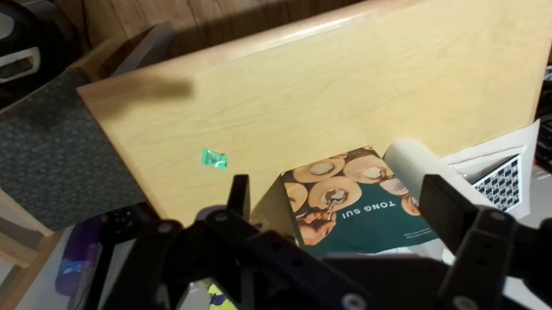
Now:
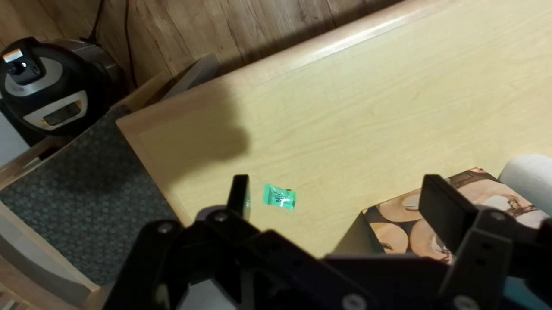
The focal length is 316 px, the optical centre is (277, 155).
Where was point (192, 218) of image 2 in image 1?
[142, 173]
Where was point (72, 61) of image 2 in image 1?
[24, 16]
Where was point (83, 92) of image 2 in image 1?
[35, 48]
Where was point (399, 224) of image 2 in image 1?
[304, 184]
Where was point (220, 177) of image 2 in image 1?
[166, 141]
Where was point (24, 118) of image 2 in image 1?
out of view
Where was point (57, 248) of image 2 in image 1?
[11, 195]
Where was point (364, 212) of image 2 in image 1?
[282, 174]
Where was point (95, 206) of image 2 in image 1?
[50, 158]
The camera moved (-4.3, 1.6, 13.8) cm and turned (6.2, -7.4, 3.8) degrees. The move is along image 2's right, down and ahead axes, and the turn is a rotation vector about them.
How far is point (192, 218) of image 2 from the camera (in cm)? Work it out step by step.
Same point in image 1: (142, 173)
Lens distortion: small
Corrected for the turn = (142, 173) rotated by (-6.2, 7.4, -3.8) degrees = (189, 213)
Parallax in y = 213 − 218 = -5 px, too small to triangulate
Depth by eye ≈ 51.1 cm
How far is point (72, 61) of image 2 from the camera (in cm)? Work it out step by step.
Same point in image 1: (24, 16)
Lens distortion: small
Corrected for the turn = (24, 16) rotated by (-6.2, 7.4, -3.8) degrees = (86, 79)
Parallax in y = 79 − 61 = 18 px
Pixels from centre = 79 − 155 = -76 px
Depth = (focal length × move down − pixels from centre × move ahead) / parallax = (316 × 1.6 − (-76) × 13.8) / 18 = (505.6 − (-1048.8)) / 18 = 1554.4 / 18 = 86.4 cm
